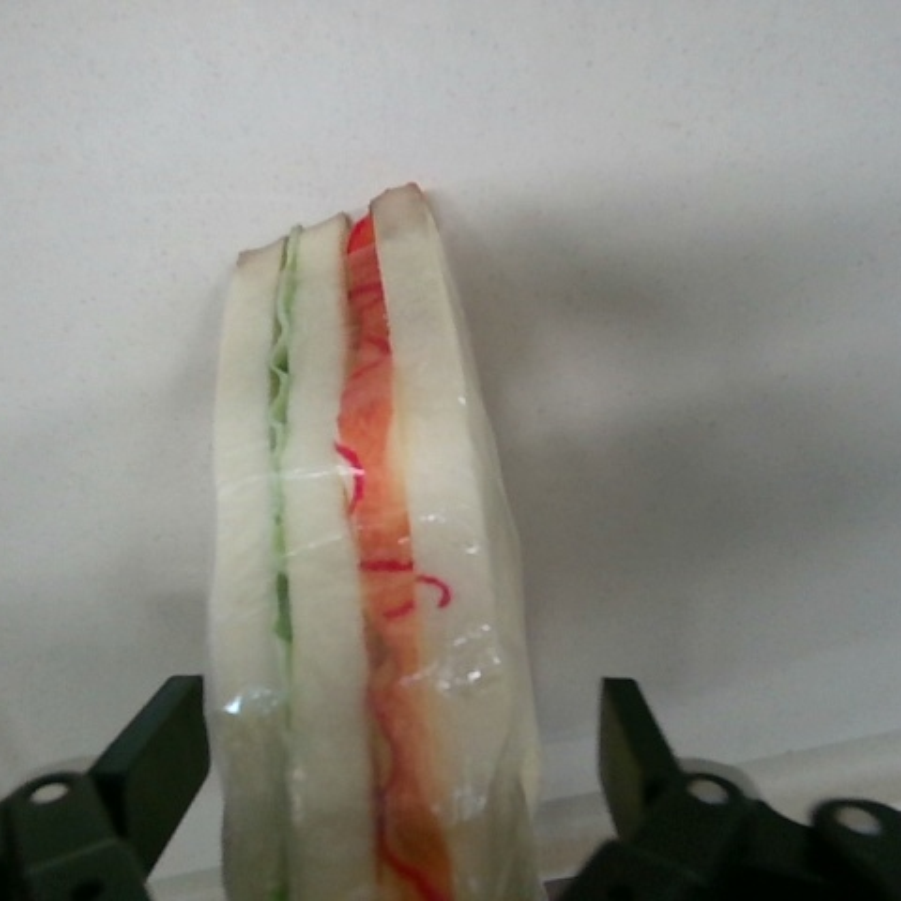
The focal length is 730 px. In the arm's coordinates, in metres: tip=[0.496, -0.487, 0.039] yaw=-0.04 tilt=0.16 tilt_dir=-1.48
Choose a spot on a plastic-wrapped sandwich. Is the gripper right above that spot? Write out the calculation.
Plastic-wrapped sandwich: at (372, 712)
Going straight down, the gripper lands at: (414, 609)
Offset right in the picture: about -0.002 m
Offset up in the picture: about 0.034 m (measured in the arm's xy plane; from this camera angle, the point appears below the landing spot)
Picture right, in the arm's axes = (cos(yaw), sin(yaw)) = (cos(-0.04), sin(-0.04)) = (0.999, -0.040)
Picture up, in the arm's axes = (-sin(yaw), cos(yaw)) = (0.040, 0.999)
Move = offset right * picture right + offset up * picture up = -0.002 * (0.999, -0.040) + 0.034 * (0.040, 0.999) = (-0.001, 0.034) m
New position = tip + move = (0.496, -0.487) + (-0.001, 0.034) = (0.495, -0.453) m
Distance to move = sqrt((-0.001)^2 + 0.034^2) = 0.034 m
Lined up (within 0.02 m)? 0.034 >= 0.02, so no
